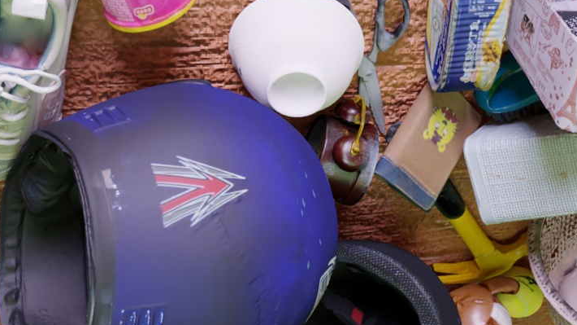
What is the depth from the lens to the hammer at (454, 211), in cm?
84.3
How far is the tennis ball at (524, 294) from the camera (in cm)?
96.0
